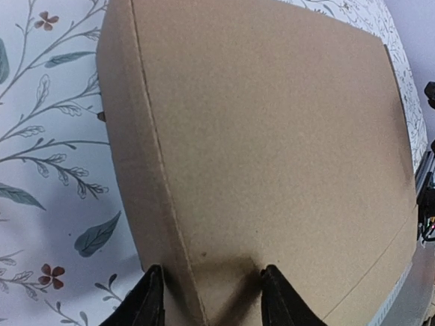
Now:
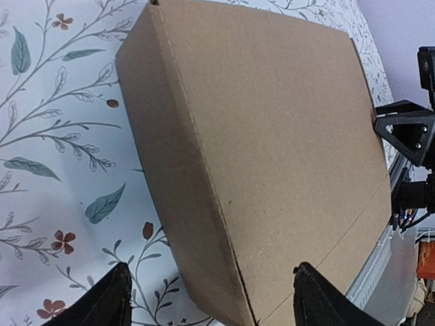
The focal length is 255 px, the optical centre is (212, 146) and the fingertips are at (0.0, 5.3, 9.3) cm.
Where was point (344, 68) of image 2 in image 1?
[375, 76]
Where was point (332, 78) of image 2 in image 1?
[361, 88]
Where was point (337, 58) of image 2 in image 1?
[368, 64]
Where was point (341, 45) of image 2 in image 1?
[373, 50]
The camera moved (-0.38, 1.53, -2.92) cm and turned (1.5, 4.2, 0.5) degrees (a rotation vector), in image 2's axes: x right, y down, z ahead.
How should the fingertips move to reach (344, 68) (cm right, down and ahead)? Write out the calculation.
Match in image 1: (375, 76)
Lens distortion: too large to triangulate
Estimated depth: about 22.4 cm
Right of the camera: about 13.1 cm
Down from the camera: about -7.8 cm
Offset = (right, down, depth) - fingertips = (13.1, -7.8, 22.4) - (0.0, 5.3, 9.3) = (13.1, -13.1, 13.1) cm
Between the fingers? no
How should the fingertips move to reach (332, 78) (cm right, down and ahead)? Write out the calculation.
Match in image 1: (361, 88)
Lens distortion: too large to triangulate
Estimated depth: about 20.2 cm
Right of the camera: about 10.6 cm
Down from the camera: about -5.9 cm
Offset = (right, down, depth) - fingertips = (10.6, -5.9, 20.2) - (0.0, 5.3, 9.3) = (10.6, -11.2, 10.9) cm
Between the fingers? no
